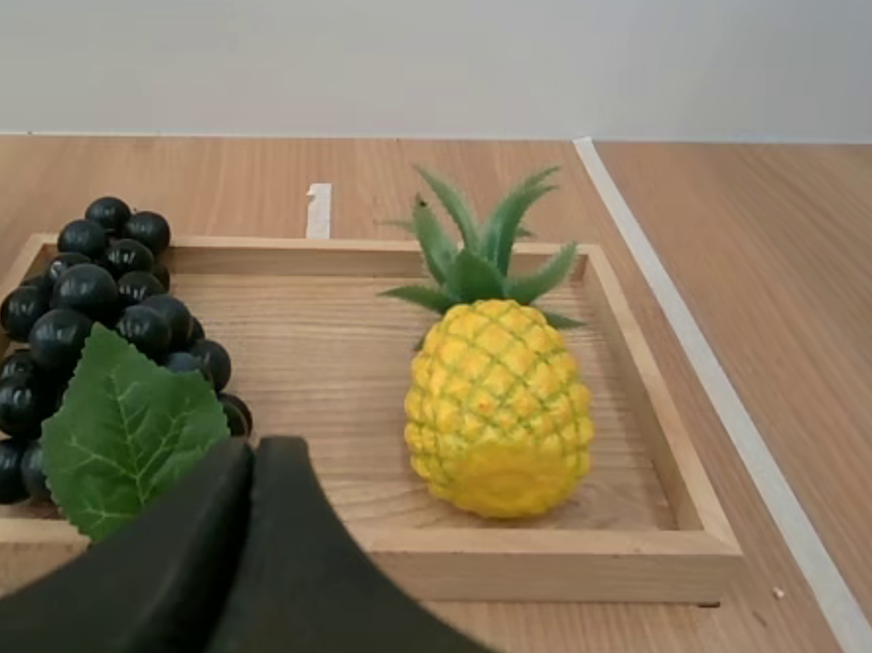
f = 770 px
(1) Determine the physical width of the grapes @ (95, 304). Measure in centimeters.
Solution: 2.0 centimeters.
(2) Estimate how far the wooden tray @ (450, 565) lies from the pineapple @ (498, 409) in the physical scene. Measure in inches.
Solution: 2.0 inches.
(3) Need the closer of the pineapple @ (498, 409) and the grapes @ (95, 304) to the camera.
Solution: The pineapple.
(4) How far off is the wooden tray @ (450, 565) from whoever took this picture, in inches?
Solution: 8.8 inches.
